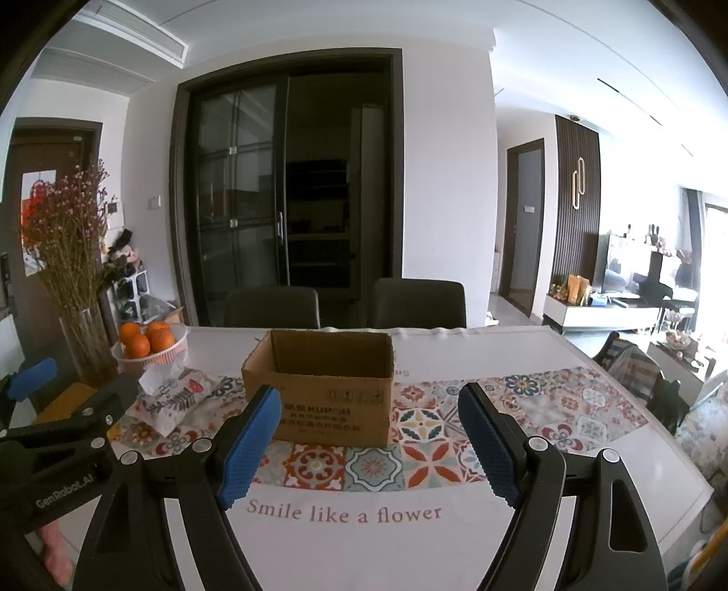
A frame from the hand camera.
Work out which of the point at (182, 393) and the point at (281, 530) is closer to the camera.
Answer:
The closer one is the point at (281, 530).
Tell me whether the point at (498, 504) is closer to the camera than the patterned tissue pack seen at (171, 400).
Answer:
Yes
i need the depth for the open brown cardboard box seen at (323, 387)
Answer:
About 0.388 metres from the camera.
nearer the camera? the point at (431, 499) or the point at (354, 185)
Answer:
The nearer one is the point at (431, 499).
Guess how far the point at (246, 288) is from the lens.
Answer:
It's roughly 0.952 metres from the lens.
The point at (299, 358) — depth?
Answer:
Its depth is about 0.539 metres.
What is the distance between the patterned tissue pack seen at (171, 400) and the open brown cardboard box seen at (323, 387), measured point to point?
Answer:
Roughly 0.335 metres in a straight line.
